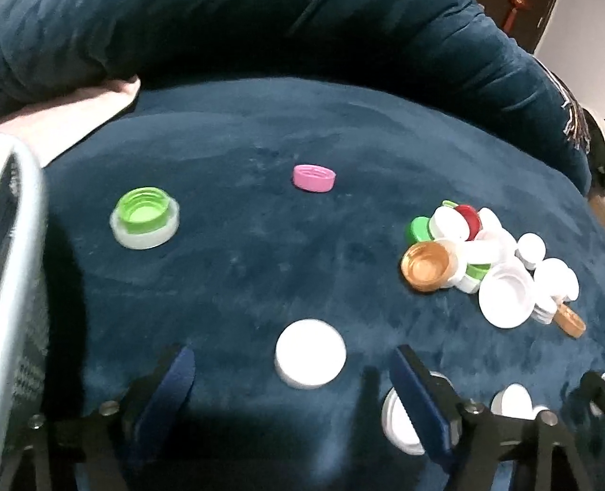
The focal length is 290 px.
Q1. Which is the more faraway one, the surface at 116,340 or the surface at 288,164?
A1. surface at 288,164

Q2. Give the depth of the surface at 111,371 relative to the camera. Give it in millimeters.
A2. 104

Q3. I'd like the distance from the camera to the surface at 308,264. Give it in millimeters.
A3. 166

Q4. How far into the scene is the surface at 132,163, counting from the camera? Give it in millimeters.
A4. 206

